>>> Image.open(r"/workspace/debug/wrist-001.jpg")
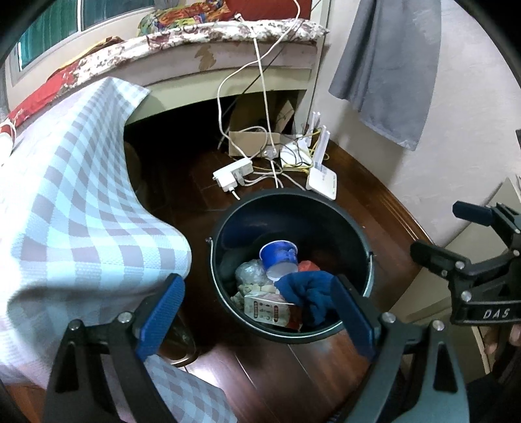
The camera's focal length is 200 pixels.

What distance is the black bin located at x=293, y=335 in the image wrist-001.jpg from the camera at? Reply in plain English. The black bin located at x=293, y=335 in the image wrist-001.jpg is at a depth of 19.9 centimetres.
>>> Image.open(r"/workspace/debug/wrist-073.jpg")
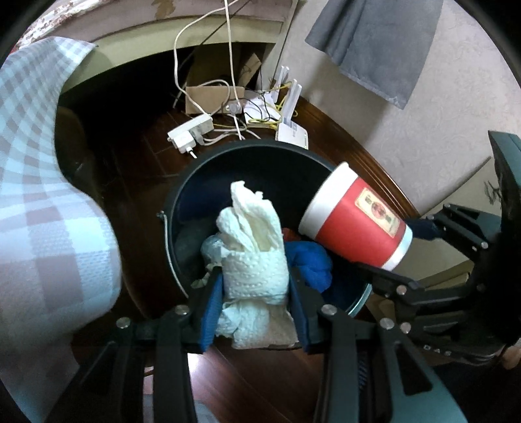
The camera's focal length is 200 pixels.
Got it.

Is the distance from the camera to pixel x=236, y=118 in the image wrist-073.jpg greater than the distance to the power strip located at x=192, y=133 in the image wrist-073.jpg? Yes.
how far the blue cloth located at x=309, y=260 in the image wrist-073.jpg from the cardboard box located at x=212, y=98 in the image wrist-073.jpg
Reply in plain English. The Euclidean distance from the blue cloth located at x=309, y=260 in the image wrist-073.jpg to the cardboard box located at x=212, y=98 in the image wrist-073.jpg measures 57.1 centimetres.
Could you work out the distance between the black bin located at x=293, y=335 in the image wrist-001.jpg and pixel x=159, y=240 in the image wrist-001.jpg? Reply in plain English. A straight line from the black bin located at x=293, y=335 in the image wrist-001.jpg to pixel x=159, y=240 in the image wrist-001.jpg would be 17.5 centimetres long.
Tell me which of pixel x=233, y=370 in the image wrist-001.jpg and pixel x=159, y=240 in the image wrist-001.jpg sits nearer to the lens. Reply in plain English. Of pixel x=233, y=370 in the image wrist-001.jpg and pixel x=159, y=240 in the image wrist-001.jpg, the shallower in depth is pixel x=159, y=240 in the image wrist-001.jpg.
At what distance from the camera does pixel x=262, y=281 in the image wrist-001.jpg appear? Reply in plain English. The camera's distance to pixel x=262, y=281 in the image wrist-001.jpg comes out to 40.8 centimetres.
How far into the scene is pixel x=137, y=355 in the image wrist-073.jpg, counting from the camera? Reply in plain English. Pixel x=137, y=355 in the image wrist-073.jpg has a depth from the camera of 5.4 centimetres.
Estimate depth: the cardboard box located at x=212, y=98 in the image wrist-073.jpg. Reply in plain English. Judging by eye, the cardboard box located at x=212, y=98 in the image wrist-073.jpg is 54.1 centimetres from the camera.
